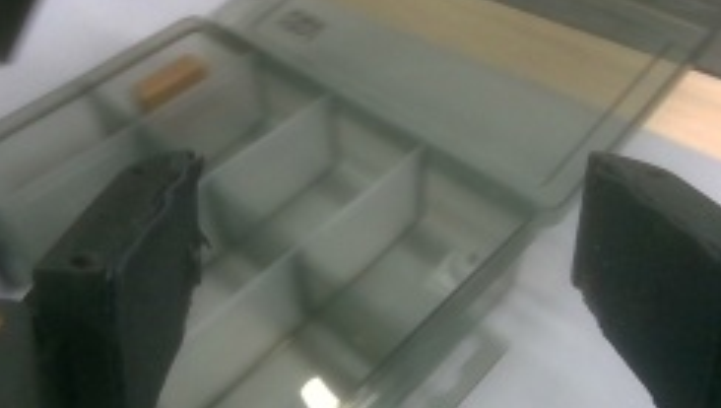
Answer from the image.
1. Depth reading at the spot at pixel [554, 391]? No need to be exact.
Approximately 22 centimeters.
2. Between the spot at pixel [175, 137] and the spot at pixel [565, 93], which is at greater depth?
The spot at pixel [565, 93].
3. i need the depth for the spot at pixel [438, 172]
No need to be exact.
Its depth is about 24 centimeters.
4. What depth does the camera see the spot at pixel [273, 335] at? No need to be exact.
About 22 centimeters from the camera.
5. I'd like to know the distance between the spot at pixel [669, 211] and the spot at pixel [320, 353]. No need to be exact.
They're about 16 centimeters apart.
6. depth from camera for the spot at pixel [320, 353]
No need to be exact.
I'd say 23 centimeters.
